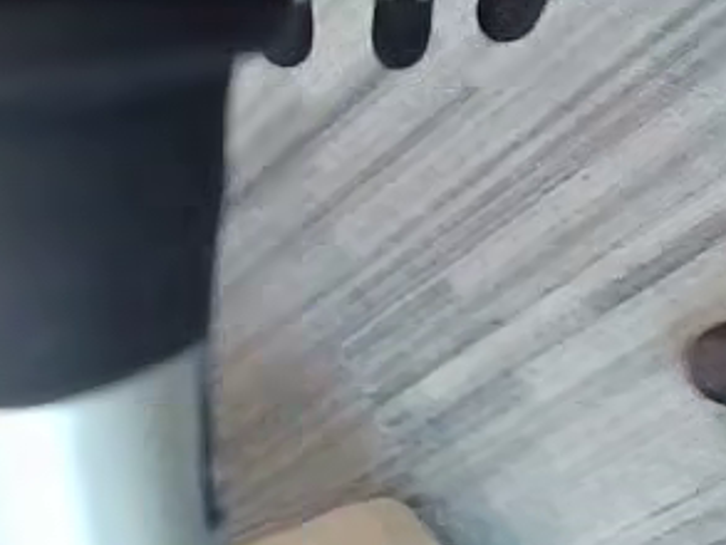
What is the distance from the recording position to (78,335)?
0.201 ft

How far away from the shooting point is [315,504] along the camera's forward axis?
30.83 inches

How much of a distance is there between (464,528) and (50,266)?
67.9 centimetres

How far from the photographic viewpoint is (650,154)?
2.077ft

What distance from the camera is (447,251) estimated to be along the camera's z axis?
72.9cm

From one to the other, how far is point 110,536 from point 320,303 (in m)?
0.746

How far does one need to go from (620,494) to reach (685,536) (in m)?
0.051

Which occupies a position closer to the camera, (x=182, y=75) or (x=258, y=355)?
(x=182, y=75)

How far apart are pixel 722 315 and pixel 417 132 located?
324mm

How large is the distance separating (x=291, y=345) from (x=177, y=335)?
30.55 inches

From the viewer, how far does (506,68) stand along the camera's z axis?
715mm

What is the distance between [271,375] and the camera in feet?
2.780

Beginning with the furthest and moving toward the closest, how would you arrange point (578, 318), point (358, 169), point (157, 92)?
point (358, 169), point (578, 318), point (157, 92)

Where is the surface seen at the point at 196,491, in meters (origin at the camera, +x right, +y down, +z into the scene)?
(-0.017, 0.023, 0.077)

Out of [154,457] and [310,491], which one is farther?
[310,491]

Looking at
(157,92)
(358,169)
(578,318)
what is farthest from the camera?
(358,169)

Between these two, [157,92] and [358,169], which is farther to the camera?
[358,169]

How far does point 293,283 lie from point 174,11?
2.616 ft

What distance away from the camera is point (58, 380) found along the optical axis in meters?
0.062

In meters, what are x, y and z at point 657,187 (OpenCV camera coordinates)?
(0.235, -0.070, 0.628)

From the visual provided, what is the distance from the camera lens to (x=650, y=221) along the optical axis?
0.628 m

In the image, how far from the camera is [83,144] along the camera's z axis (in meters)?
0.055

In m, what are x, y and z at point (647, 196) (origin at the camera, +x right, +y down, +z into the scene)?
(0.228, -0.063, 0.631)
